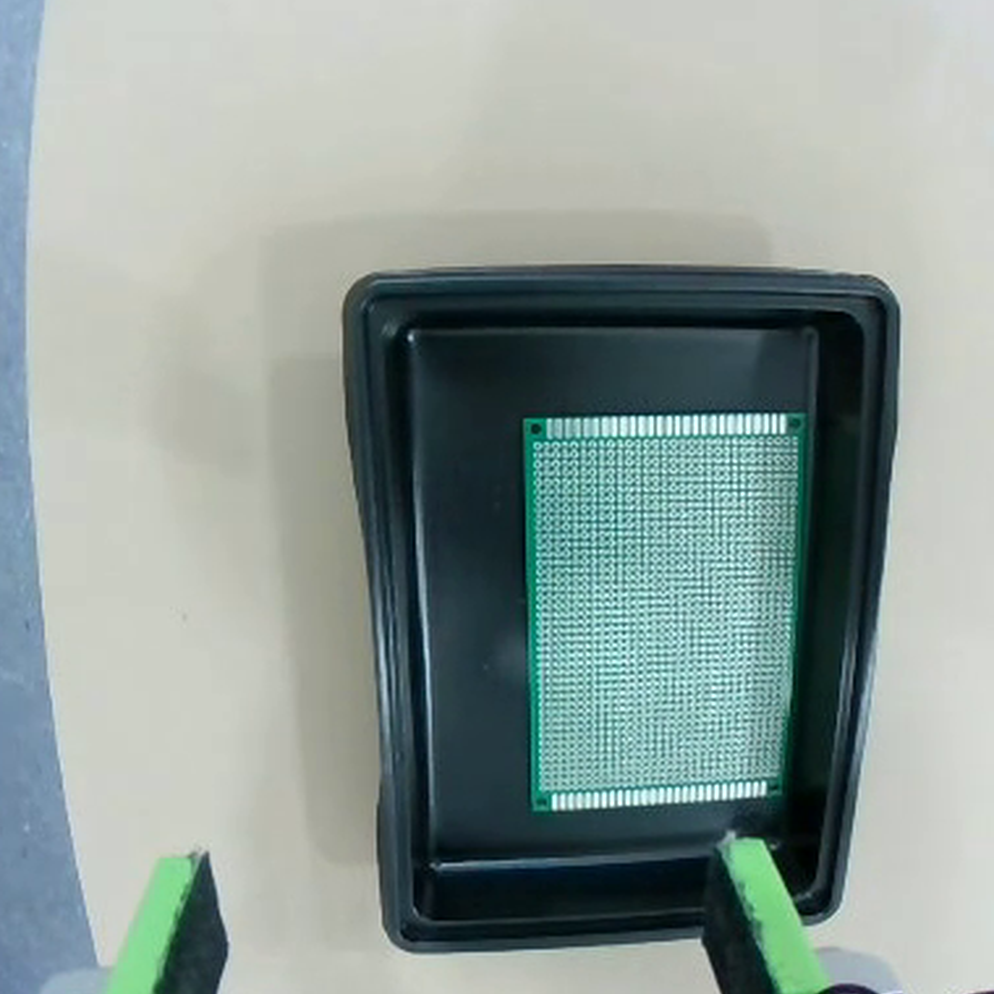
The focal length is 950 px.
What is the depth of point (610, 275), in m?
0.21
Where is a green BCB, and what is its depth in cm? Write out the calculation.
Location: (665, 616)
Endpoints: (529, 613), (796, 613)
Span in pixels = 796 - 529 = 267 px
True span ≈ 7.9 cm
Distance = focal length * true span / span in pixels = 950 * 7.9 / 267 = 28.1 cm
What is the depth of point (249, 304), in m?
0.24
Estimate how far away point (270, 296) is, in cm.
24.0
